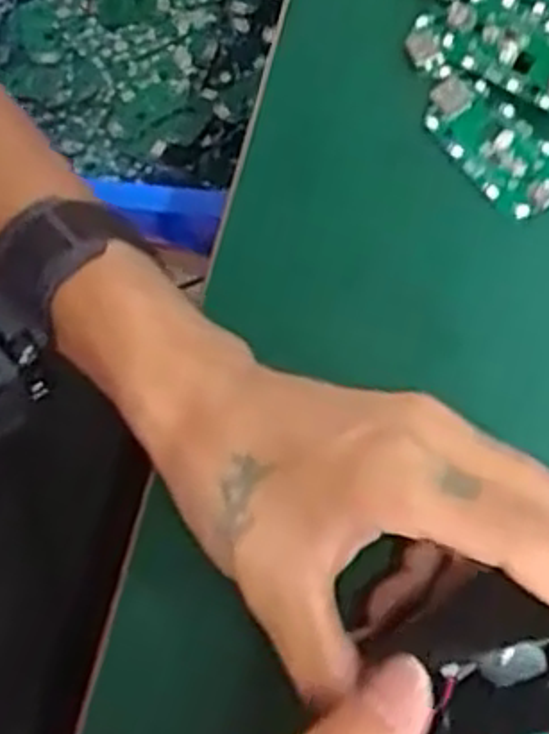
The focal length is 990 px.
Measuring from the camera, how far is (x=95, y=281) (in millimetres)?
346

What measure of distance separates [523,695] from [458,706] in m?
0.020

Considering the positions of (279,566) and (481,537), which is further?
(279,566)

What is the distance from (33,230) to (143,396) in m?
0.080

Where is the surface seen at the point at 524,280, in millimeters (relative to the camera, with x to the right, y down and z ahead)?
(94, -32, 367)

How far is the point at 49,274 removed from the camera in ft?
1.158

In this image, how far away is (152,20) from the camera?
0.817 metres

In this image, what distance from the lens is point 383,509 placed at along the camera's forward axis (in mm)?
277

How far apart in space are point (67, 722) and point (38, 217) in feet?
0.676

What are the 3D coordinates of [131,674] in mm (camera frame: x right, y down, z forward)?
(-49, 105, 363)

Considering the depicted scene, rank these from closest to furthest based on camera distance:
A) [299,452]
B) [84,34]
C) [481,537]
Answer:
[481,537], [299,452], [84,34]

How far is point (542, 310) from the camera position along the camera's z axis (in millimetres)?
366

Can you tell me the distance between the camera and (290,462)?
0.293m

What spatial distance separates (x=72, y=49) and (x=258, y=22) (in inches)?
6.15

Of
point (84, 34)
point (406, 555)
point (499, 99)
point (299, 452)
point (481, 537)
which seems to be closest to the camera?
point (481, 537)

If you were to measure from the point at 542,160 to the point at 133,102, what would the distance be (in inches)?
19.76

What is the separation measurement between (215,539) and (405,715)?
0.077 m

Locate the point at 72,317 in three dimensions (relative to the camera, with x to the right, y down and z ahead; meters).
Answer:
(-0.069, -0.017, 0.350)

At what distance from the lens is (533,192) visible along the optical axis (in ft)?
1.190

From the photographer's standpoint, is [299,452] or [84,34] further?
[84,34]

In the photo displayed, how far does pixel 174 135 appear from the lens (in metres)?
0.779

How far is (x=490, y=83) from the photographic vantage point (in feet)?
1.223
